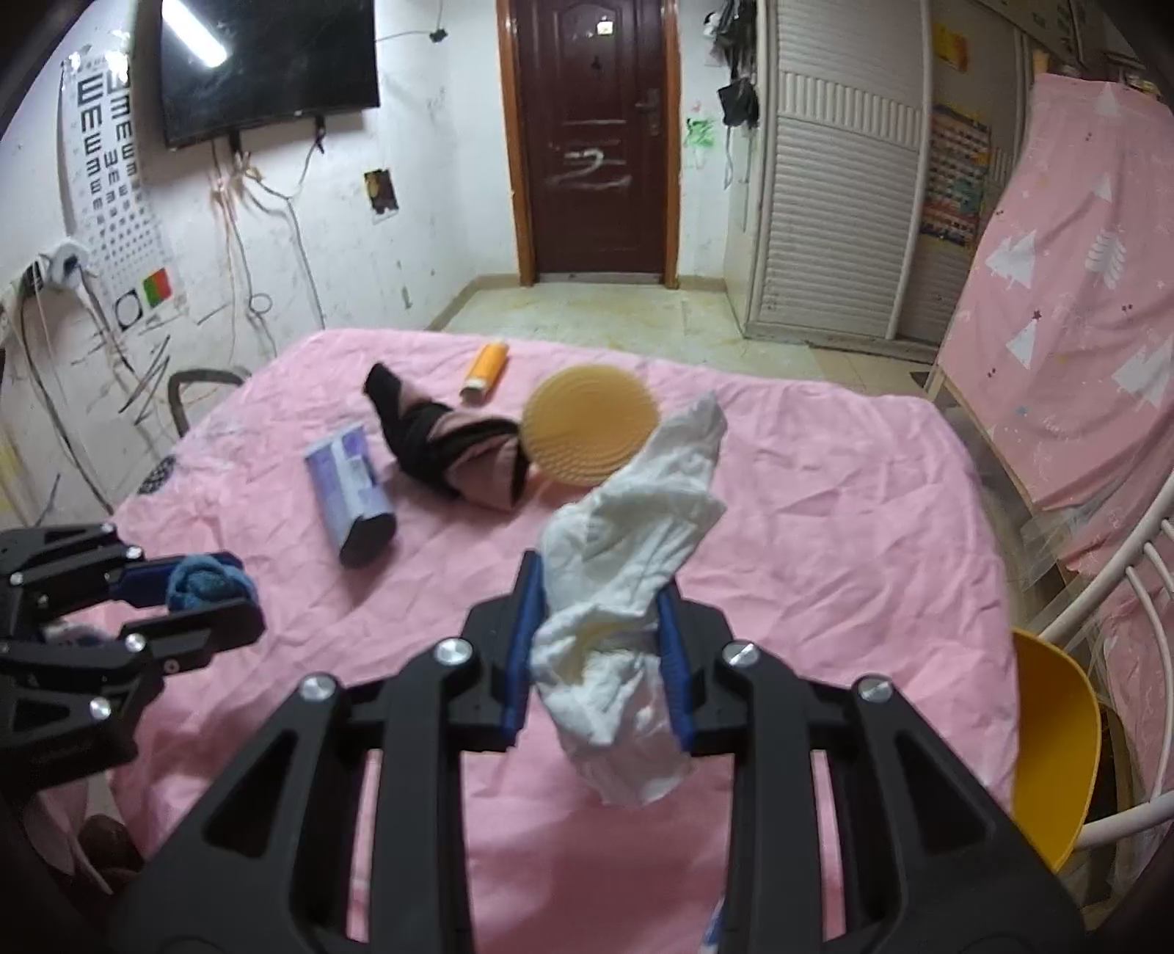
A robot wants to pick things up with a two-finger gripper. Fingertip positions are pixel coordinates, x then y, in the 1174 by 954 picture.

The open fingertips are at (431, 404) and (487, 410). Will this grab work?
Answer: No

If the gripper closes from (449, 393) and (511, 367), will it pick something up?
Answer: No

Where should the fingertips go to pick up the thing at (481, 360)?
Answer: [[459, 371], [514, 373]]

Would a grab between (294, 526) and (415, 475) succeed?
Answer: No

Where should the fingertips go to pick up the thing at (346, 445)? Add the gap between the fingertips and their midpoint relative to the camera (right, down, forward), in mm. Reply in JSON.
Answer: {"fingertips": [[318, 534], [398, 492]], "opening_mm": 48, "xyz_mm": [-117, 25, 202]}

